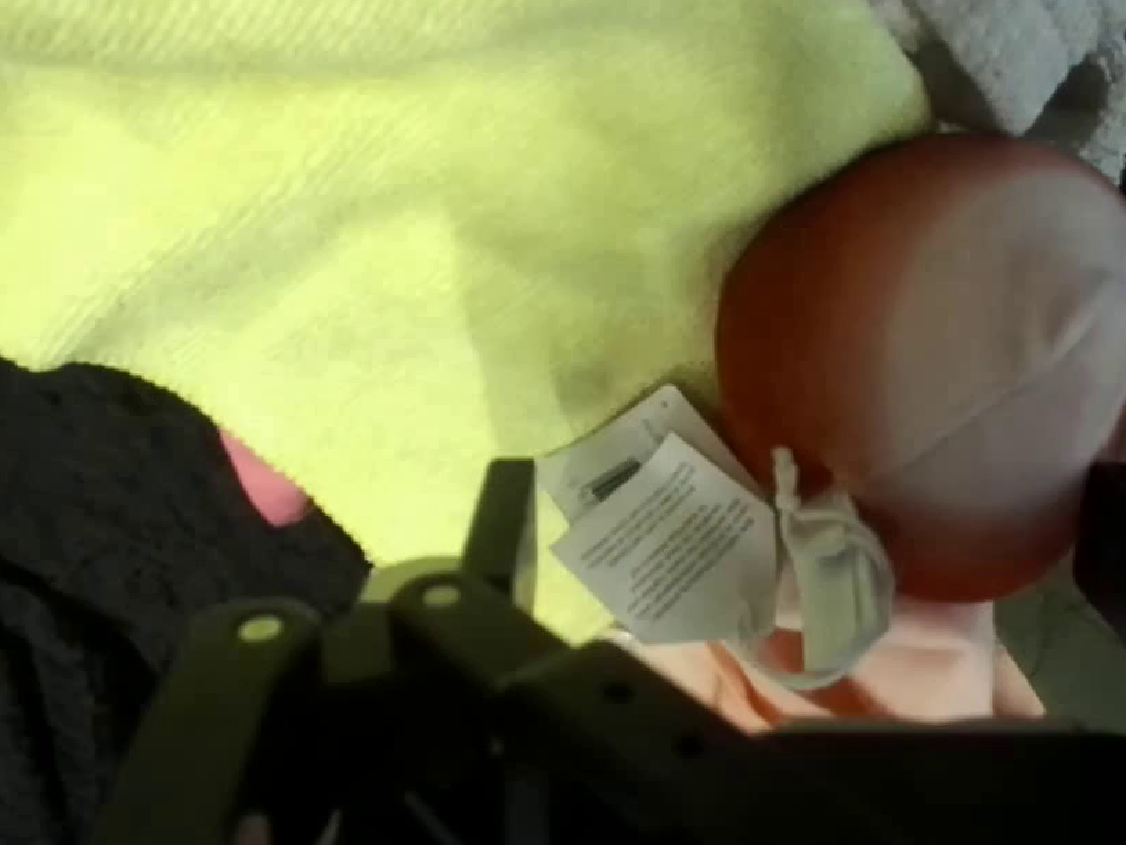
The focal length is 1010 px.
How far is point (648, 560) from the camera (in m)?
0.16
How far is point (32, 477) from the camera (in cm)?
31.9
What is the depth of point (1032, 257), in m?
0.14
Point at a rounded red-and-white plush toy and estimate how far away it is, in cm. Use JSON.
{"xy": [946, 365], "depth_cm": 14.3}
